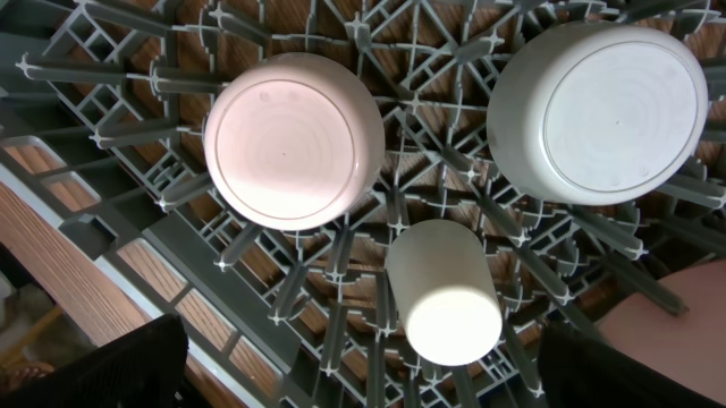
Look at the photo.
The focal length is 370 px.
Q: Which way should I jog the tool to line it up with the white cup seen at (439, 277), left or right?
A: Right
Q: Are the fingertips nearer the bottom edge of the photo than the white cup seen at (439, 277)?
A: Yes
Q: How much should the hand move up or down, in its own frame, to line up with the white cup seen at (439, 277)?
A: Down 6.1 centimeters
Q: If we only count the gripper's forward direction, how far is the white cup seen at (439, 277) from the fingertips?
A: Around 10.5 centimeters
